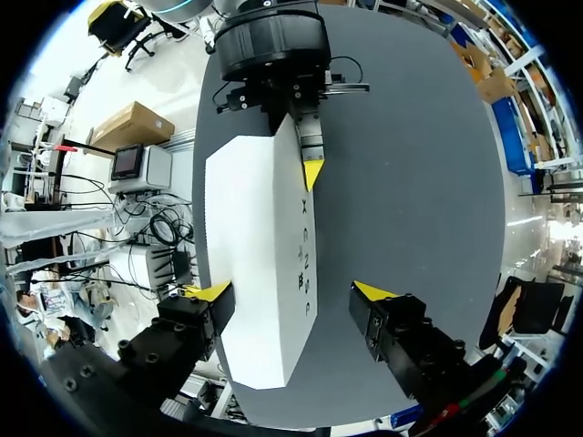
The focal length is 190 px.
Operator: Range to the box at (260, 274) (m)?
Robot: 0.119 m
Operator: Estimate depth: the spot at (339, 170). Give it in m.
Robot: 0.274 m
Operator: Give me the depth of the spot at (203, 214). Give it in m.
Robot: 0.284 m
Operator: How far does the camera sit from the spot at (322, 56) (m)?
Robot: 0.082 m
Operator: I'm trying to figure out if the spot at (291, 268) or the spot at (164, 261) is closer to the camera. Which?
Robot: the spot at (291, 268)
